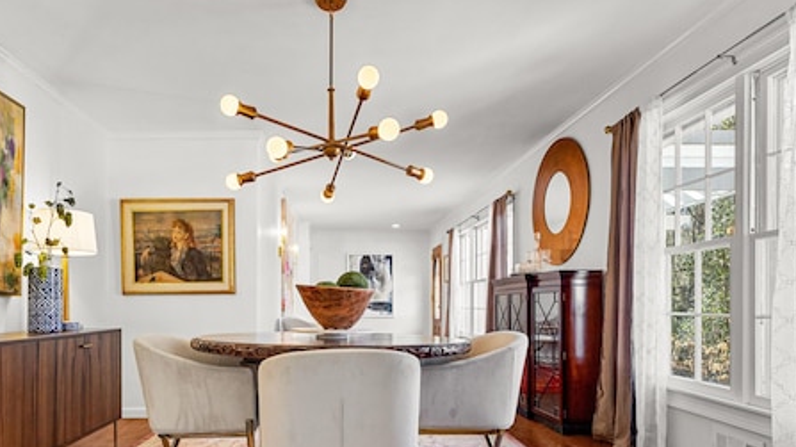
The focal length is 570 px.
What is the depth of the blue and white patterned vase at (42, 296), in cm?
326.0
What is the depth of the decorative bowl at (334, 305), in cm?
262.1
